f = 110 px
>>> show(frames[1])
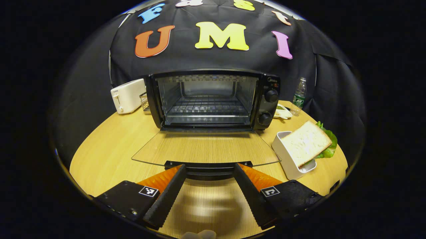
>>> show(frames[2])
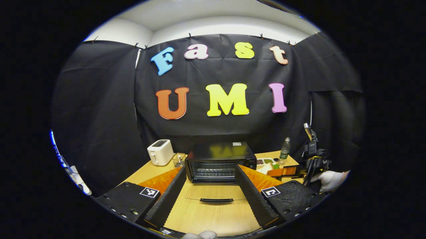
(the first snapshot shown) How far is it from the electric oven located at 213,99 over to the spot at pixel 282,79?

21.7 inches

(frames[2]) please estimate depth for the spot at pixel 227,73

30.3 inches

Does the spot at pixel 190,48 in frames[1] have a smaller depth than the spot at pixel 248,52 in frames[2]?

yep

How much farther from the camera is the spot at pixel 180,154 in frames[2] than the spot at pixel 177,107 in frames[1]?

14.4 inches

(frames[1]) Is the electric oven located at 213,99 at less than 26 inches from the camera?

yep

